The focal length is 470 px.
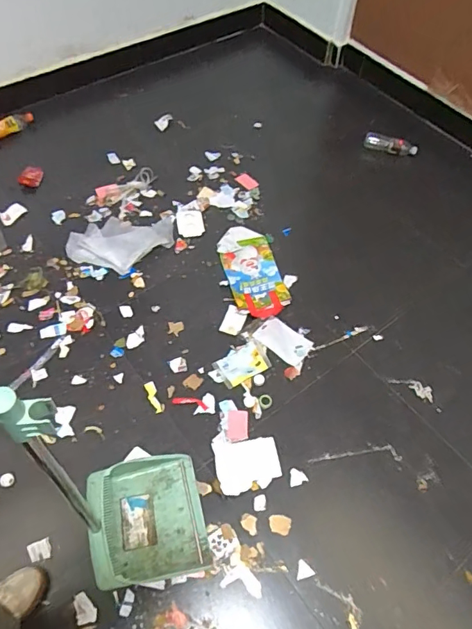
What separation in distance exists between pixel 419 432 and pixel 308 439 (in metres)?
0.340

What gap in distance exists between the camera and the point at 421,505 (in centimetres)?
127.0

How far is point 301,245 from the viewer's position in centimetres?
175.5

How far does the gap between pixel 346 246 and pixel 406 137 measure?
66.2cm

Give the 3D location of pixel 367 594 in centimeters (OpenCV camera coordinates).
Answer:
(32.1, 68.6, 114.9)

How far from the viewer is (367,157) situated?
2.095 meters

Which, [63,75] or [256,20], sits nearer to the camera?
[63,75]

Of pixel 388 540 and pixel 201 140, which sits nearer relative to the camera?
pixel 388 540

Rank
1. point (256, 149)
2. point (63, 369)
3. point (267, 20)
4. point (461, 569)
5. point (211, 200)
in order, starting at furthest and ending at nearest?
point (267, 20), point (256, 149), point (211, 200), point (63, 369), point (461, 569)

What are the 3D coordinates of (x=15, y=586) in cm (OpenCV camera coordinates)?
(-49.4, 61.0, 105.3)

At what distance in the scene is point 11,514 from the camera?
1.198 metres

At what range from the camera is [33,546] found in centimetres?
115.8

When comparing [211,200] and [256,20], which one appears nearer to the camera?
[211,200]

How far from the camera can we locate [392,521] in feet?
4.085

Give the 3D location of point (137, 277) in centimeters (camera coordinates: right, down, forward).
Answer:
(-33.6, -12.6, 160.4)

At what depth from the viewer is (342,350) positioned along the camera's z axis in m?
1.512

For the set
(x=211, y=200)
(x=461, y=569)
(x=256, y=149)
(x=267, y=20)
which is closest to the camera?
(x=461, y=569)

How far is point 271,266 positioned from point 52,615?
1.160 meters

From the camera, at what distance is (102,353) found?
4.760ft

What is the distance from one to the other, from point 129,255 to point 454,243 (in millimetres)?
1293

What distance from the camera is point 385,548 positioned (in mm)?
1210

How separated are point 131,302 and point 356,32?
1904 mm

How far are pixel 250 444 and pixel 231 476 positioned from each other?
109 mm
